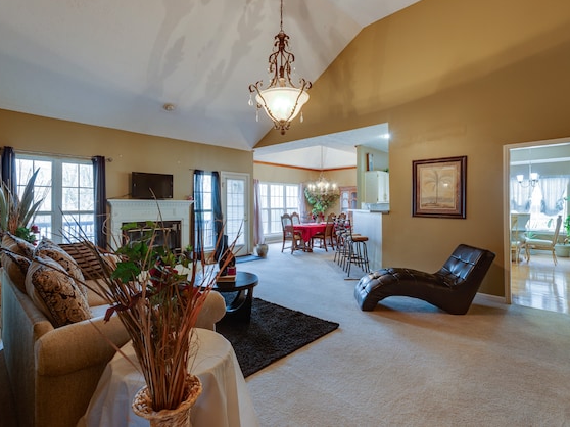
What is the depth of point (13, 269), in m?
1.812
